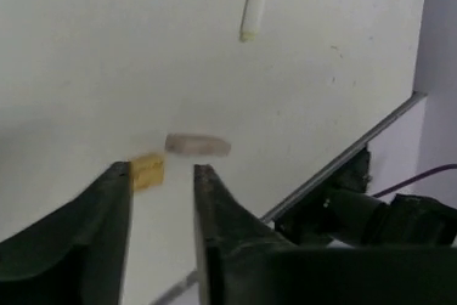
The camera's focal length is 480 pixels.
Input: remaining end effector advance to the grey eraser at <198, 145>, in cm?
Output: 12.8 cm
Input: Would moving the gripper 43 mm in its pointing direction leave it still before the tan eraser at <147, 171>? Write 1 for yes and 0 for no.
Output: 1
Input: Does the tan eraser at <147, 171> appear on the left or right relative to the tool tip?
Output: Left
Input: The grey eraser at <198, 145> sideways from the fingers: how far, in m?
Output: 0.020 m to the right
